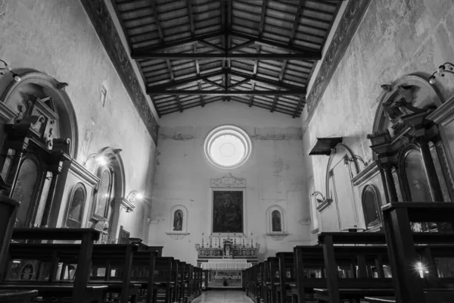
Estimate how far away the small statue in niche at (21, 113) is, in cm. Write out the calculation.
Endpoints: (20, 104), (17, 122)
True span ~ 34.6 cm
Span in the image = sqrt((20 - 17)**2 + (122 - 104)**2) = 18 px
Focal length ~ 310 px
Depth = focal length * true span / span in the image = 310 * 34.6 / 18 = 595.9 cm
